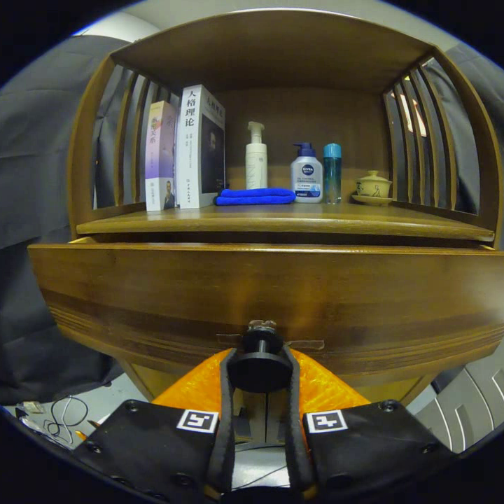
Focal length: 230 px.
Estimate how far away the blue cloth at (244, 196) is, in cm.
39.6
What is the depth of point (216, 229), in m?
0.211
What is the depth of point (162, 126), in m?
0.302
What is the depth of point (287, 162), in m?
0.497
